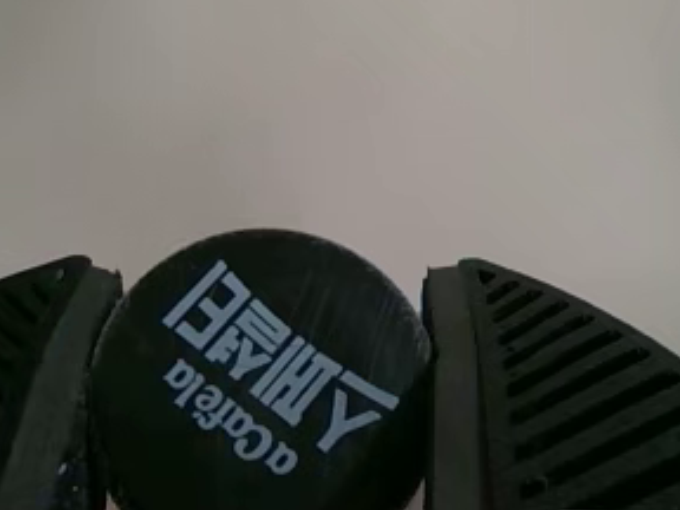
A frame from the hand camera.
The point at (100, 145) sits 318 mm from the camera.
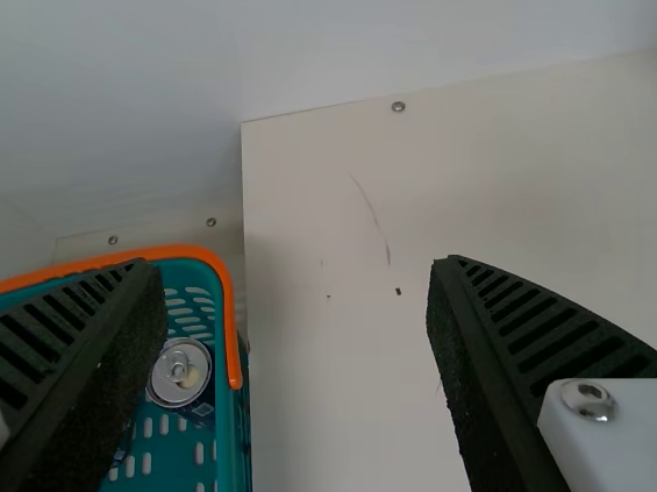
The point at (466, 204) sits 406 mm from the camera.
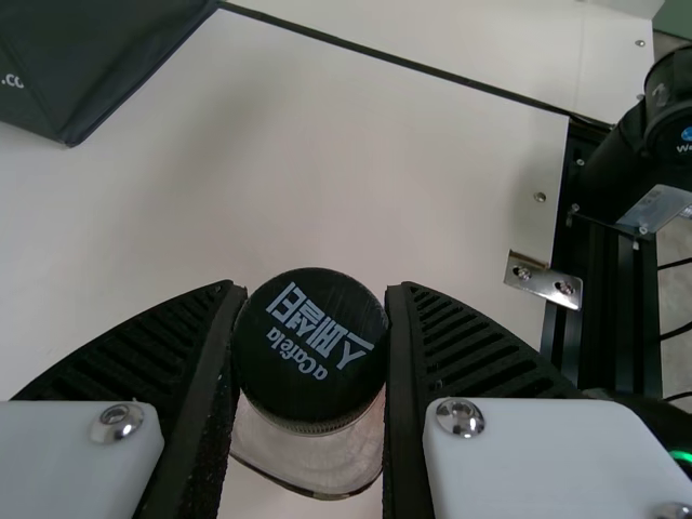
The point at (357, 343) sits 102 mm from the camera.
